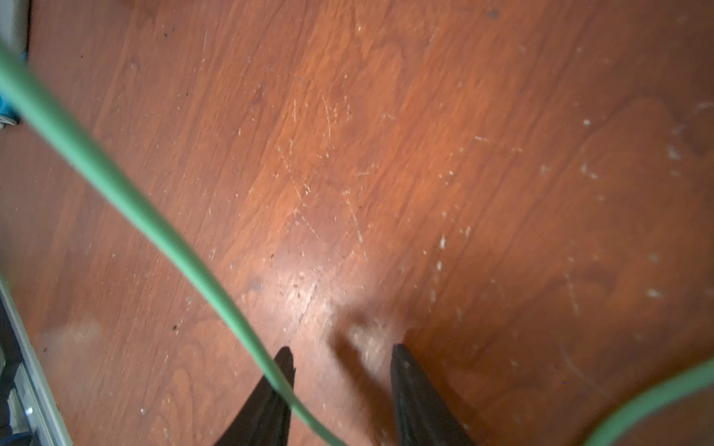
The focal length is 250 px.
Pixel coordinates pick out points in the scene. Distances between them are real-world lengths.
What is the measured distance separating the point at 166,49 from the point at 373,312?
21.4cm

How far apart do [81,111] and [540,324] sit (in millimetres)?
358

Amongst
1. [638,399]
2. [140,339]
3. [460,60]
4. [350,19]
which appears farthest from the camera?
[140,339]

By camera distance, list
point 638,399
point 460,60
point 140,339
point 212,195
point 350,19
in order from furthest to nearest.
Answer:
point 140,339
point 212,195
point 350,19
point 460,60
point 638,399

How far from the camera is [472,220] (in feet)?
0.293

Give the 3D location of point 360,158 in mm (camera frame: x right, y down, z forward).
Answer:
(8, -24, 109)

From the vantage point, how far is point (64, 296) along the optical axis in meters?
0.220

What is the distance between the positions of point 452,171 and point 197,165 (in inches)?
5.70

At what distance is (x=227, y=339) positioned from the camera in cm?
13.6

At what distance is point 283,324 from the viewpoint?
121mm

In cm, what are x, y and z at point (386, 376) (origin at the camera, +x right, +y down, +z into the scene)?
(1.8, 5.9, 9.9)

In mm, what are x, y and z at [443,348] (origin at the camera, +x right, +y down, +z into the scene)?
(37, 45, 91)

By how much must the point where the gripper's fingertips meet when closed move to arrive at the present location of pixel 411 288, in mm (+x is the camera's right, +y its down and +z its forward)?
(28, -25, 2)

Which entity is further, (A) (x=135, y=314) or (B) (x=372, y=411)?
(A) (x=135, y=314)

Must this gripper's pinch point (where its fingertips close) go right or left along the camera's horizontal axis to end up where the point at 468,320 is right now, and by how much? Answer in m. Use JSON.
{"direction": "right", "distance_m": 0.045}

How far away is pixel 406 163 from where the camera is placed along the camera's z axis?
0.101 metres

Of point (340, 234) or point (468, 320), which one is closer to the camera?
point (468, 320)

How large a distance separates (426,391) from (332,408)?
0.056 meters

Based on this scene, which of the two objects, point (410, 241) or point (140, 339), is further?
point (140, 339)

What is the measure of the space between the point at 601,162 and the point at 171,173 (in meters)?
0.211

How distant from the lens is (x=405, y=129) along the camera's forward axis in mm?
102

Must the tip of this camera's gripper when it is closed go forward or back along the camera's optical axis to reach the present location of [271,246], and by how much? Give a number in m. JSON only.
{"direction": "forward", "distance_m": 0.033}

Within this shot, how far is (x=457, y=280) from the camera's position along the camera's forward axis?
0.090 meters

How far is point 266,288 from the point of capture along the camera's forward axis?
126 mm

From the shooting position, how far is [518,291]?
0.083 m

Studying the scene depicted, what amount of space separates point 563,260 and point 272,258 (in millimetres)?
115

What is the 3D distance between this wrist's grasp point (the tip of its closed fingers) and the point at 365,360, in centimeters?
1.4
